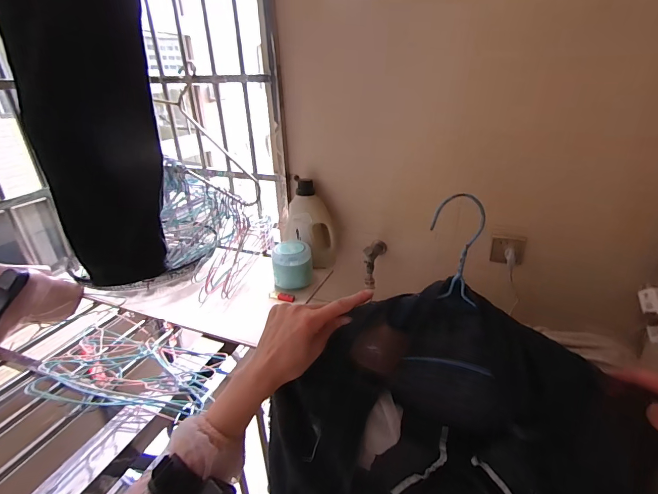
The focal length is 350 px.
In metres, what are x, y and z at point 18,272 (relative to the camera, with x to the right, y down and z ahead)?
(-0.786, 0.064, 0.925)

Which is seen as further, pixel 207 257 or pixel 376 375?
pixel 207 257

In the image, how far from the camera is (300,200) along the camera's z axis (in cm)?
116.9

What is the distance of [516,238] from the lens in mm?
993

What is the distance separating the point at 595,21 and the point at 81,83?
1.319 meters

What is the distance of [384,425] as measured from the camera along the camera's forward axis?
1.499 feet

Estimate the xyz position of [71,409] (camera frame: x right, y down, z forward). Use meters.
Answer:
(-0.526, 0.333, 0.750)

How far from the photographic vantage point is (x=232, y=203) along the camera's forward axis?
1128mm

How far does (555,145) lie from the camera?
3.645 ft

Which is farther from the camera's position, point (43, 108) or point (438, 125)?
point (438, 125)

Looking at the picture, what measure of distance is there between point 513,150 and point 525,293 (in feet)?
1.596

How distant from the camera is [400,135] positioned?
121.5cm

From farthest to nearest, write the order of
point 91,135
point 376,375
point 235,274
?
point 235,274, point 91,135, point 376,375

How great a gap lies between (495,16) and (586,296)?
3.008ft

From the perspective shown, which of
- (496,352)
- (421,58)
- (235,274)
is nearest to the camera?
(496,352)

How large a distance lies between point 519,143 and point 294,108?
29.97 inches

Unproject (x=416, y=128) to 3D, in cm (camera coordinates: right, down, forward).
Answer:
(30.8, -41.7, 122.3)

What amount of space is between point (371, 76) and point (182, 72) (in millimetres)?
612

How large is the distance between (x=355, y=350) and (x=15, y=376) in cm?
90.9

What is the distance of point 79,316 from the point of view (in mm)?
1040

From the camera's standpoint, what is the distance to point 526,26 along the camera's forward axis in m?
1.068

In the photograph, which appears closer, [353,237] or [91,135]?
[91,135]

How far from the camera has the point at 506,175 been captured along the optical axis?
3.911 feet
